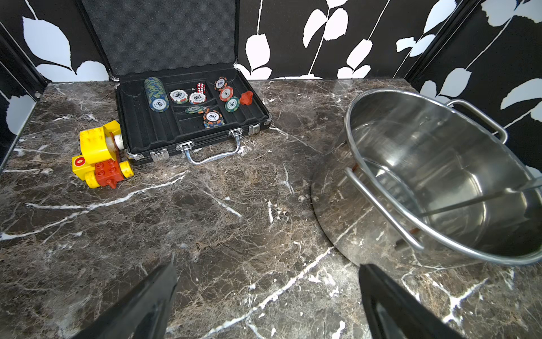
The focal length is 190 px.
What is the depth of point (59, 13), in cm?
37.2
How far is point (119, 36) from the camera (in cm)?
37.2
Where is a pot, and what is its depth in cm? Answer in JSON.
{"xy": [413, 159], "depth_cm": 39.3}
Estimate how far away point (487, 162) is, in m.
0.30
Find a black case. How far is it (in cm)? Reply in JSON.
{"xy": [157, 134], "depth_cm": 37.7}
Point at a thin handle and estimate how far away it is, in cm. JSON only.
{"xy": [353, 177], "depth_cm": 22.0}
